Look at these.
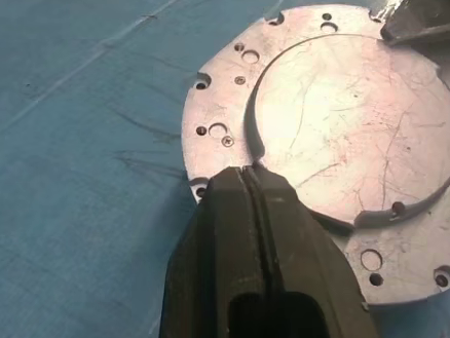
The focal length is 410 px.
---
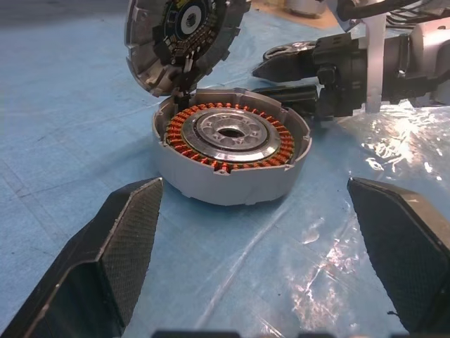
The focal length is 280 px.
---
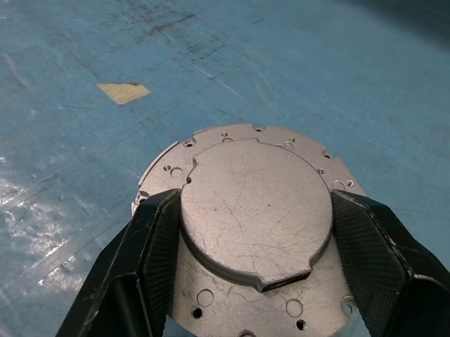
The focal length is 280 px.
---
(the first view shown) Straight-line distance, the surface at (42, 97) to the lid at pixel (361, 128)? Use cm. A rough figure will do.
13 cm

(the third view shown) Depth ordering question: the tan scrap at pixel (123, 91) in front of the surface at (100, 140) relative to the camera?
no

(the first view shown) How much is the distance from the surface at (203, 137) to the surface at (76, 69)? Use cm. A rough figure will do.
10 cm

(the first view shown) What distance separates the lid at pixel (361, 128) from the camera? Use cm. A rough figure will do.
11 cm

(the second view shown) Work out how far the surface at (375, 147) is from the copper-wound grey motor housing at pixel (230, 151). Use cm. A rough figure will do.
14 cm

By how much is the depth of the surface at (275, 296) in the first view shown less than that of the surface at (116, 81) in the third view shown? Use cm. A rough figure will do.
13 cm

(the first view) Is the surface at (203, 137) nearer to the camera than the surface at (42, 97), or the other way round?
the surface at (203, 137)

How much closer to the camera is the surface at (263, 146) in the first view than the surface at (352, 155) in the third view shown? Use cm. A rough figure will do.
6 cm

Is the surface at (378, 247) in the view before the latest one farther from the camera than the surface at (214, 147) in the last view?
no

